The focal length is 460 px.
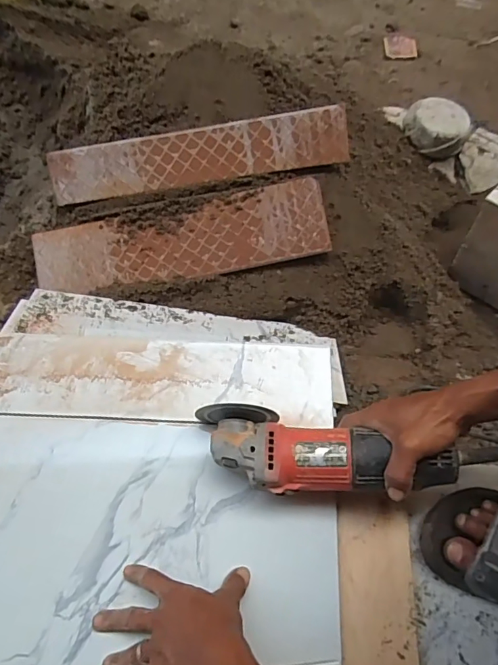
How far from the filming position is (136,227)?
0.786 m

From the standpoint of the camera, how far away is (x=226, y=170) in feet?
2.522

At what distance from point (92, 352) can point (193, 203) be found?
12.69 inches

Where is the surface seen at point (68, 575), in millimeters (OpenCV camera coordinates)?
(-190, 255, 484)

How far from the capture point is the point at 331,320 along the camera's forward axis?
0.779 meters

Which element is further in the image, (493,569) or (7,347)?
(7,347)

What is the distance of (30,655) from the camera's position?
455 mm

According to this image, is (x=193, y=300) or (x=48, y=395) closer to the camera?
(x=48, y=395)

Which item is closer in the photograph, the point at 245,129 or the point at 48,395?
the point at 48,395

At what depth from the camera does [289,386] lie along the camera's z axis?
57.0 centimetres

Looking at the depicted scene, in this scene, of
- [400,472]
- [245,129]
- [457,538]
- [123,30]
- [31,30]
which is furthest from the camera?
[123,30]

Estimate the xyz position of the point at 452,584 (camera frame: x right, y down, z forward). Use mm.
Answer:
(221, 274, 501)

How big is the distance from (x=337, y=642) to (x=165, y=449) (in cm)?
26.4

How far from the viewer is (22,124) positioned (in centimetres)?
115.8

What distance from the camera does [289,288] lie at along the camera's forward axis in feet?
2.523

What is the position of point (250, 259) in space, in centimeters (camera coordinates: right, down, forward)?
(0.2, -12.1, 76.1)

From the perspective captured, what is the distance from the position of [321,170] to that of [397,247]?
0.181 metres

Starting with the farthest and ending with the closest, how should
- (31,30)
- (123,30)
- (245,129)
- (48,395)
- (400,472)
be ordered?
(123,30)
(31,30)
(245,129)
(48,395)
(400,472)

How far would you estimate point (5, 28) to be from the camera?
3.782 feet

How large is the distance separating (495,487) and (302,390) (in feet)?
0.838

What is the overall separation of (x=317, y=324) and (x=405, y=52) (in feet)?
3.271

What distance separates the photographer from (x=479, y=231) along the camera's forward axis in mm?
802

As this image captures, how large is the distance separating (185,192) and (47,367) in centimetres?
37.2
